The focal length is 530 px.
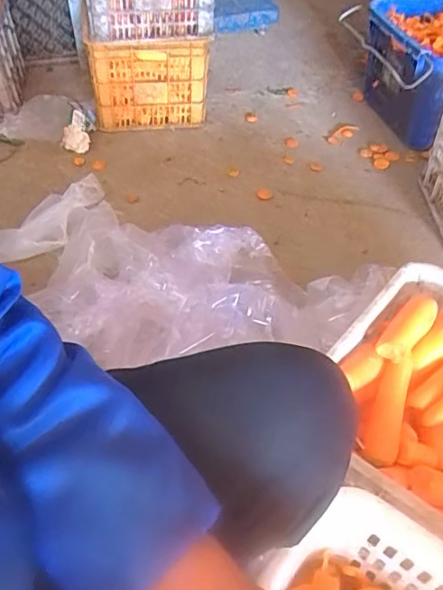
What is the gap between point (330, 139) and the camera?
5.044 ft

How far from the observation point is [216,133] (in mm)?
1593

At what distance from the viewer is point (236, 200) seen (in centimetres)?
138.4

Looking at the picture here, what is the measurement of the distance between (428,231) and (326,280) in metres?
0.401

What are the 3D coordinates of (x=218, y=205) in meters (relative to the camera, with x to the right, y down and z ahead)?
(-0.008, -0.240, 1.398)

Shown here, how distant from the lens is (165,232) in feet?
3.390

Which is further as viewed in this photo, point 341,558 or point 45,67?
point 45,67

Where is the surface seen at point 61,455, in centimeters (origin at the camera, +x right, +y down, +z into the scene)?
(-9.6, 9.6, 31.9)

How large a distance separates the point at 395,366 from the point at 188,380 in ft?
1.219

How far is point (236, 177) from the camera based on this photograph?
143.7 centimetres

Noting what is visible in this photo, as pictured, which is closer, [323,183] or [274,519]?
[274,519]

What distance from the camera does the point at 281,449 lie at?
0.416 m

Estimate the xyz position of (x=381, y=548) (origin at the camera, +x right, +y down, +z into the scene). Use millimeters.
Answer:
(163, 258, 554)

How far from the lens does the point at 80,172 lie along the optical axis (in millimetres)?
1454

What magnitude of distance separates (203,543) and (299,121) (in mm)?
1512

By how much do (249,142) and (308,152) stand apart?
176 mm

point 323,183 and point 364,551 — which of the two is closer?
point 364,551

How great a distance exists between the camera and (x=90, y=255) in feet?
3.690

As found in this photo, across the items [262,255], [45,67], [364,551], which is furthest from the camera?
[45,67]

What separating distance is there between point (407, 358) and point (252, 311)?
0.722 feet

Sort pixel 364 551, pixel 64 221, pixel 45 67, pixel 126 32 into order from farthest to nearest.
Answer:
1. pixel 45 67
2. pixel 126 32
3. pixel 64 221
4. pixel 364 551

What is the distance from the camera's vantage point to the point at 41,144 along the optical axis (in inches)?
62.60

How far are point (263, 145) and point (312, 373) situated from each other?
122.5cm
